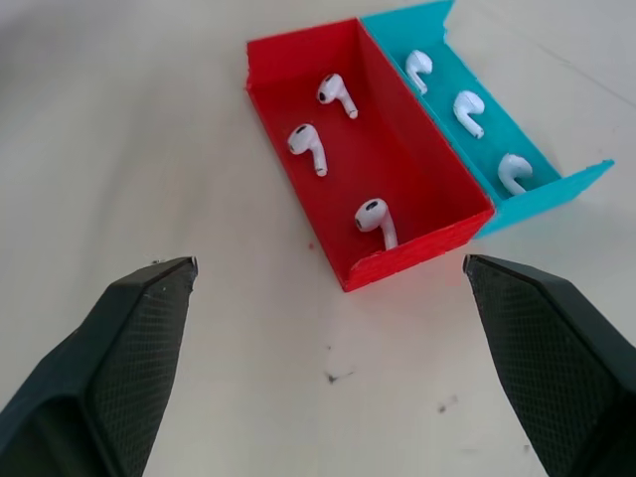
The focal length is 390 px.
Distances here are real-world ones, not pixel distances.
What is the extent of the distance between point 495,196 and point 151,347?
0.683ft

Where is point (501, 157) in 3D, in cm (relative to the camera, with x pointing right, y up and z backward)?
(13.6, 5.8, -28.2)

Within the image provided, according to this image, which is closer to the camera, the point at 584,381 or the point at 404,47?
the point at 584,381

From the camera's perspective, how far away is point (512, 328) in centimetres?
8.1

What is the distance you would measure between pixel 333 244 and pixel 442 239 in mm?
65

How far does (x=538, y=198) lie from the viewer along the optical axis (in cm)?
23.8

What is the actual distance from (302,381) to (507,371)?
0.141m

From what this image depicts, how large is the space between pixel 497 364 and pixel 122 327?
0.078 metres

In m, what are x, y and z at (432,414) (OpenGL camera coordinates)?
(0.059, -0.086, -0.191)

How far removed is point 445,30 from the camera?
340mm

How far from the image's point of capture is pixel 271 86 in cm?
31.0

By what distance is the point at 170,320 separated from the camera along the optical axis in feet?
0.278

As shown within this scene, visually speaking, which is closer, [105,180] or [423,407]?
[423,407]

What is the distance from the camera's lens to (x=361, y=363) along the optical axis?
210mm

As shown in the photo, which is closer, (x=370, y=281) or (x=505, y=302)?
(x=505, y=302)

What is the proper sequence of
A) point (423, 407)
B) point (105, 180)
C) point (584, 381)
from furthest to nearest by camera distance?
point (105, 180), point (423, 407), point (584, 381)

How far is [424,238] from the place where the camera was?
205 millimetres

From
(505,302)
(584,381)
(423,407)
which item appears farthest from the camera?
(423,407)

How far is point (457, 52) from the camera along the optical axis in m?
0.331

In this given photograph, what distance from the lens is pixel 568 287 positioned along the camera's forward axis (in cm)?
7.3

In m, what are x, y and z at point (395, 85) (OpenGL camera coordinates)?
(0.058, 0.107, -0.276)

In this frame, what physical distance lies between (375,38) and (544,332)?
298mm

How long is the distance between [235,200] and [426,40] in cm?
21.9
